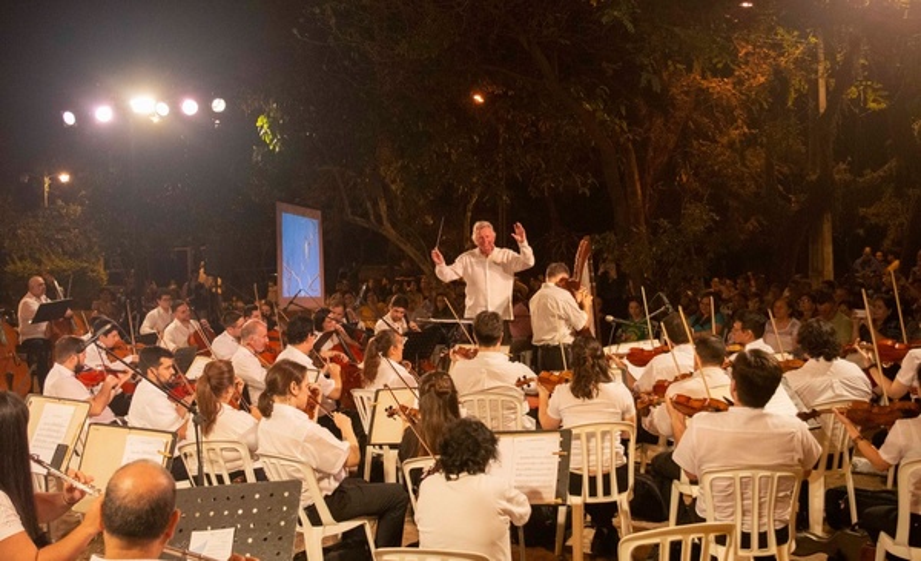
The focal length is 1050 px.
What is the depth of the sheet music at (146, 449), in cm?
536.5
